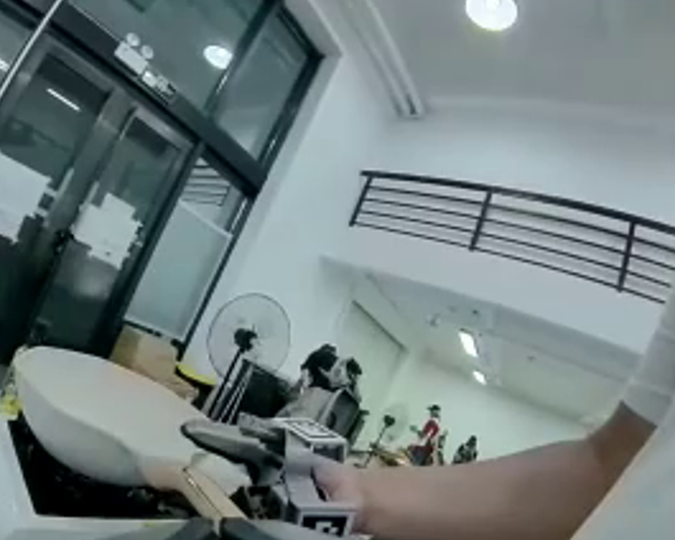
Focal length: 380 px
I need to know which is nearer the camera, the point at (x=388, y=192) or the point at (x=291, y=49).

the point at (x=291, y=49)

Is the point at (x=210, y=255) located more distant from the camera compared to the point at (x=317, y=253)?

no

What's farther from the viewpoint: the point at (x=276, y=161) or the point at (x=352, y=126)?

the point at (x=352, y=126)

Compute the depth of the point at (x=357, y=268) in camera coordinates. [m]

4.70 m

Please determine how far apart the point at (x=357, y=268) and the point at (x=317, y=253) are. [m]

0.51 m

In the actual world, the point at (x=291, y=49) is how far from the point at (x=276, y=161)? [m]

1.38 m

